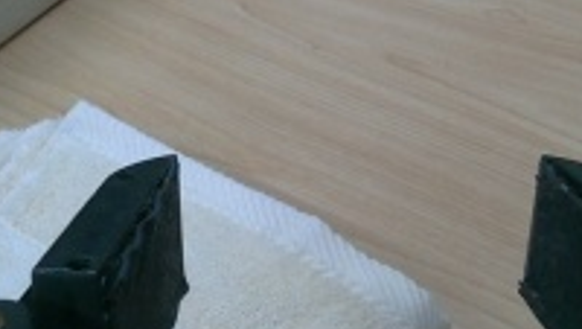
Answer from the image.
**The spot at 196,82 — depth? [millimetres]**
308 millimetres.

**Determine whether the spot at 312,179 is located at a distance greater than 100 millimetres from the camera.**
Yes.

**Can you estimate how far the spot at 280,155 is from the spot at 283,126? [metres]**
0.017 metres.

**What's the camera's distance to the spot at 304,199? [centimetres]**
25.5 centimetres.

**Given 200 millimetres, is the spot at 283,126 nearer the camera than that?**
No.

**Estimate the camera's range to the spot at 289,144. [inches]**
10.8 inches.

